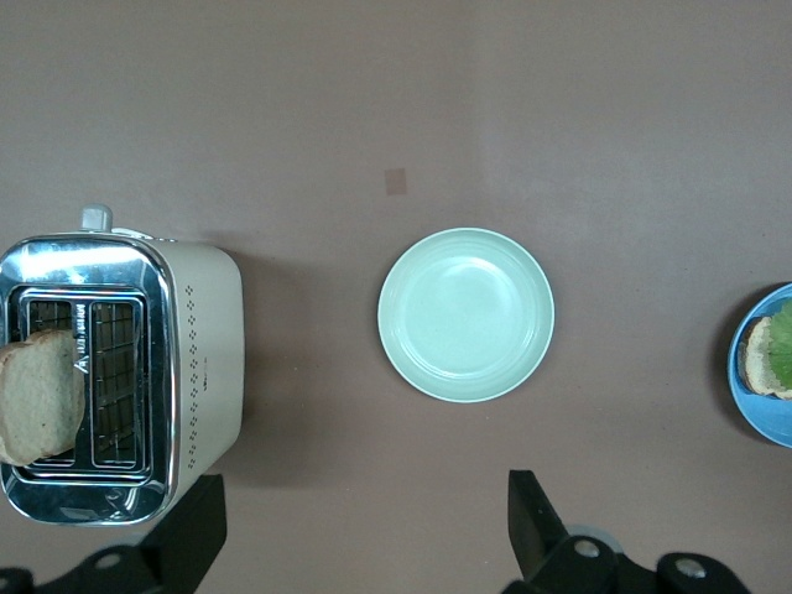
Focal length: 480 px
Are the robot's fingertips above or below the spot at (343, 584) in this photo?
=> Above.
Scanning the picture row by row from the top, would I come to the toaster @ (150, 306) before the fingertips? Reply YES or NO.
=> YES.
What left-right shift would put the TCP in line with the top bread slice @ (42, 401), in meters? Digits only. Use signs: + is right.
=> -0.279
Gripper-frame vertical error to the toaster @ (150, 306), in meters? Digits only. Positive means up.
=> 0.039
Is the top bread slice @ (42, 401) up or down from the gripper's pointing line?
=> down
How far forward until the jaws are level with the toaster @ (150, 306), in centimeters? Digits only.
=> 22.7
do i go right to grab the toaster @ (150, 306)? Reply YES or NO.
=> NO.
